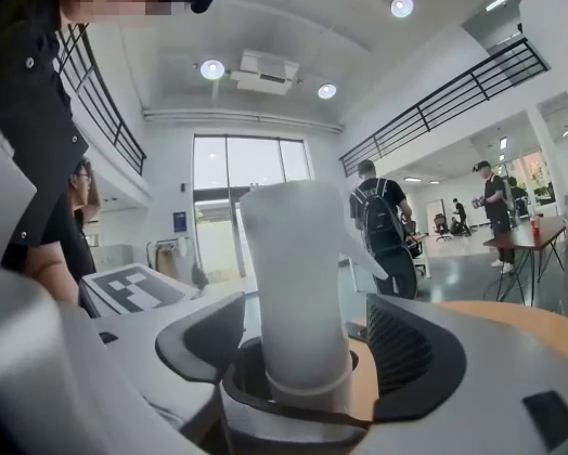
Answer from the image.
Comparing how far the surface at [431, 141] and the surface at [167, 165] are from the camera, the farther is the surface at [167, 165].
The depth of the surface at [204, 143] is 5.17 meters.
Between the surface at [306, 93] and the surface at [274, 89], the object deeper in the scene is the surface at [306, 93].
